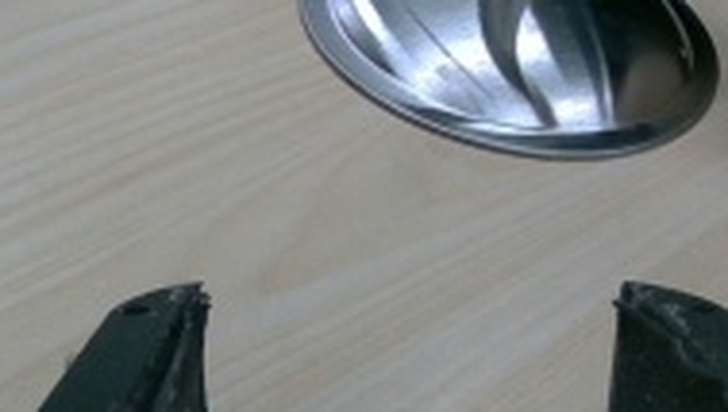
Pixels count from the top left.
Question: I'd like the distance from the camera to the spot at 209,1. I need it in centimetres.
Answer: 28.7 centimetres

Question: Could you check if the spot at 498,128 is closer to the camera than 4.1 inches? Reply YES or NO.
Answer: NO

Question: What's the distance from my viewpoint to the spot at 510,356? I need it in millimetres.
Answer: 200 millimetres

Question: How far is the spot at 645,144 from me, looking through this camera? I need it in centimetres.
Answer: 26.4 centimetres

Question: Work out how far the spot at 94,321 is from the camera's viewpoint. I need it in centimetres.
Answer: 18.9 centimetres

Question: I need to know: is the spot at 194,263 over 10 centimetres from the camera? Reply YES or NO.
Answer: YES

